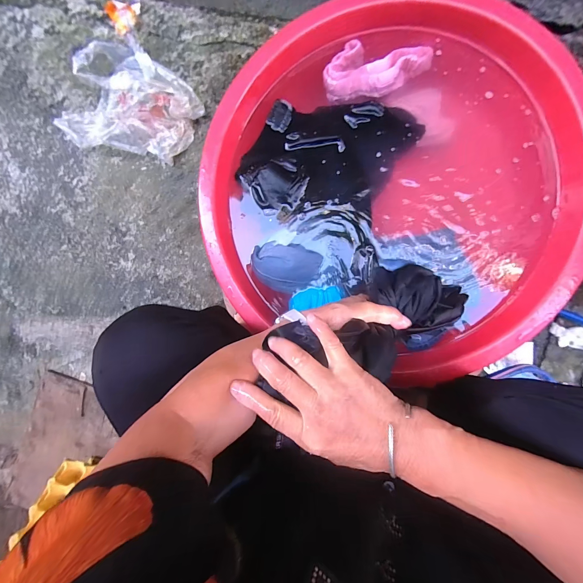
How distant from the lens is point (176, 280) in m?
0.732

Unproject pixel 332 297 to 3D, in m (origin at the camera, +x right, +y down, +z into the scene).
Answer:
(0.080, 0.012, 0.565)

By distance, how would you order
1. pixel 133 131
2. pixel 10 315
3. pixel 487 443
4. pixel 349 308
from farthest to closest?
pixel 10 315
pixel 133 131
pixel 349 308
pixel 487 443

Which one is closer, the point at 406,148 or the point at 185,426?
the point at 185,426

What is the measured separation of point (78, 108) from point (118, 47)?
179mm

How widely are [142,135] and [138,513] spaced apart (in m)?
0.791

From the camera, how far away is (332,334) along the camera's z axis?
11.09 inches

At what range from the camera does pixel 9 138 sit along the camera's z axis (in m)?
0.753

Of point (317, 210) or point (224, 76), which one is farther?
point (224, 76)

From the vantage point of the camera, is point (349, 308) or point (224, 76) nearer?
point (349, 308)

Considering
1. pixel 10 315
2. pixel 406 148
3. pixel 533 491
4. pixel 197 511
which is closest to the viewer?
pixel 197 511

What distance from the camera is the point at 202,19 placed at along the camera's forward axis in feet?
2.304

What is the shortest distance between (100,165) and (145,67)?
0.263 metres

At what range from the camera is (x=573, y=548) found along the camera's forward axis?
0.189 m

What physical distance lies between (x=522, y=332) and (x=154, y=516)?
561 millimetres

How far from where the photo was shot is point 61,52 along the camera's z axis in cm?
74.1

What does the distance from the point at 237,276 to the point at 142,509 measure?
1.395 ft

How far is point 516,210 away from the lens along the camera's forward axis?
0.515m

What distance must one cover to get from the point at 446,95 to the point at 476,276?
339 millimetres

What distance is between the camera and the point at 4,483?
2.509ft

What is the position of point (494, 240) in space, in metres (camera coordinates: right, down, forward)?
(0.369, -0.093, 0.523)

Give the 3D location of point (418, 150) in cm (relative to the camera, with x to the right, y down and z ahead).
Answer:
(23.4, -26.0, 53.2)

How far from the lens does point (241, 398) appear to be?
0.266 m
